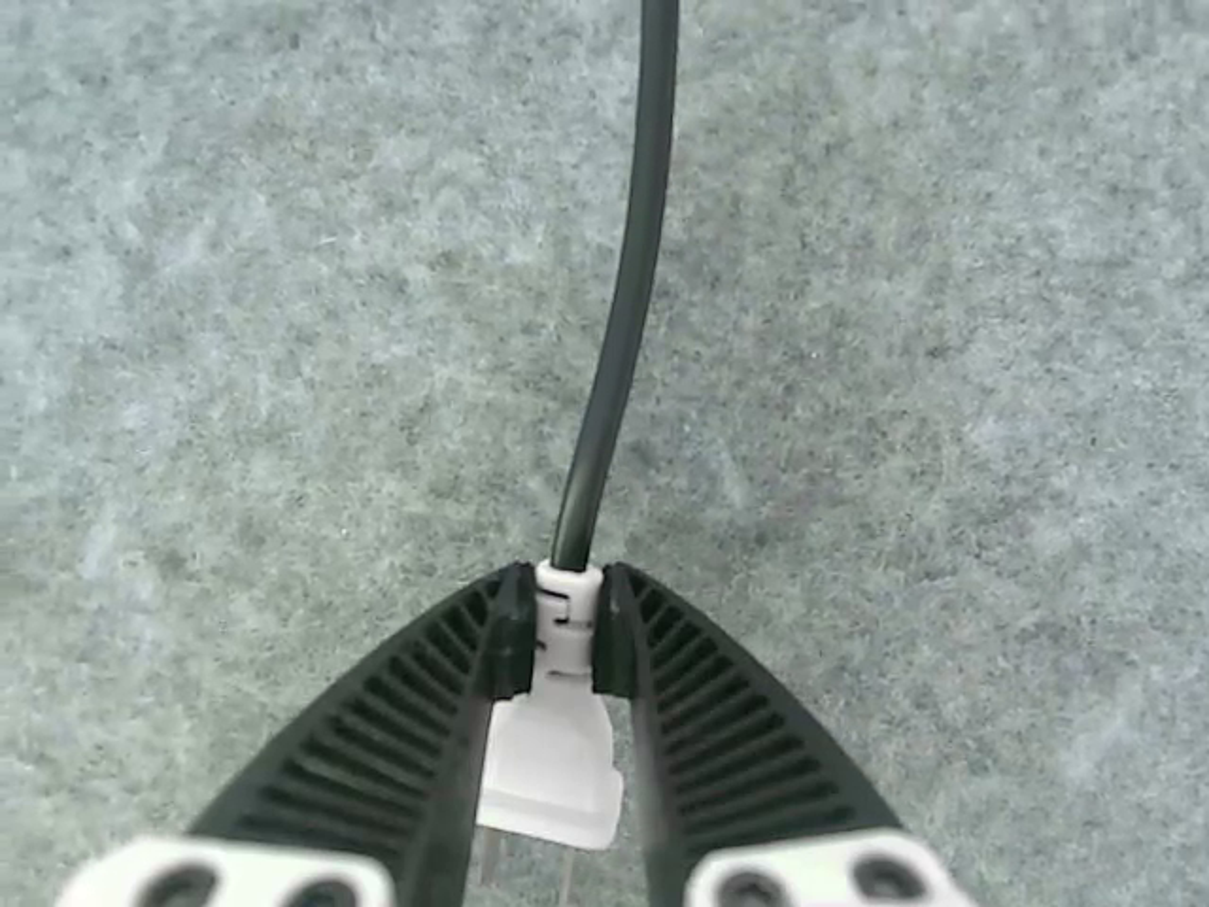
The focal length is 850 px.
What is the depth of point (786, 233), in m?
0.185
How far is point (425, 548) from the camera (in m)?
0.172
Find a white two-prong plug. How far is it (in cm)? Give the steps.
Position in the image: (546, 758)
Endpoints: (545, 839), (583, 574)
Span in the image = sqrt((583 - 545)**2 + (839 - 574)**2) = 268 px
Real span ~ 4.2 cm
Depth = focal length * real span / span in the image = 850 * 4.2 / 268 = 13.3 cm
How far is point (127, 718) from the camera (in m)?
0.165
